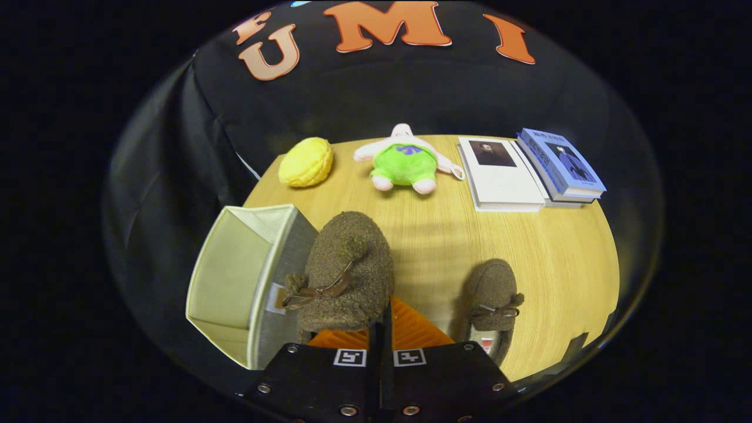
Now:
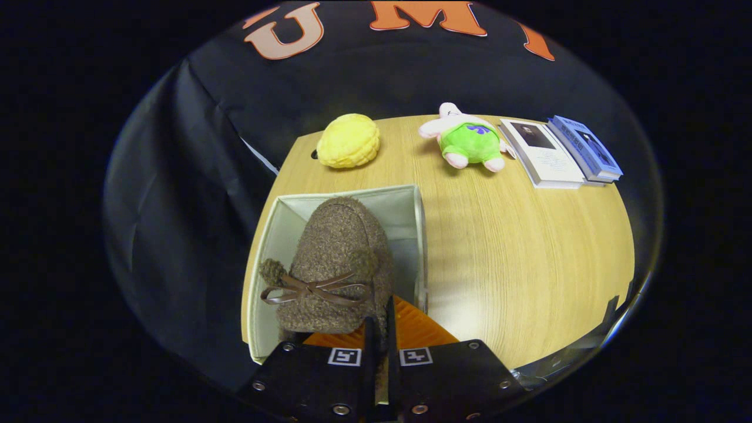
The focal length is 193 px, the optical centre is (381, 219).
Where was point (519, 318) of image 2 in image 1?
hidden
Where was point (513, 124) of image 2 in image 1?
[471, 142]
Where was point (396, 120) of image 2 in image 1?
[357, 142]
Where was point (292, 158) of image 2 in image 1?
[268, 174]
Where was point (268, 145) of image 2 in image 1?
[257, 159]
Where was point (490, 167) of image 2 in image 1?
[417, 189]
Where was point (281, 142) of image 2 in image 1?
[269, 157]
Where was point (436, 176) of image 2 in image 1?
[370, 198]
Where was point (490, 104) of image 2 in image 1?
[457, 121]
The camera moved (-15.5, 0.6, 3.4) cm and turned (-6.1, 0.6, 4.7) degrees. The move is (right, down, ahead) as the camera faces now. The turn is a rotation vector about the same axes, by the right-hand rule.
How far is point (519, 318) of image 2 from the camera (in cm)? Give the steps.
Match in image 1: hidden, so can't triangulate
Depth by eye: about 22.3 cm
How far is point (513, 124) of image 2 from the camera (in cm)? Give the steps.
Match in image 1: (471, 142)
Lens distortion: too large to triangulate
Depth by eye: about 39.5 cm
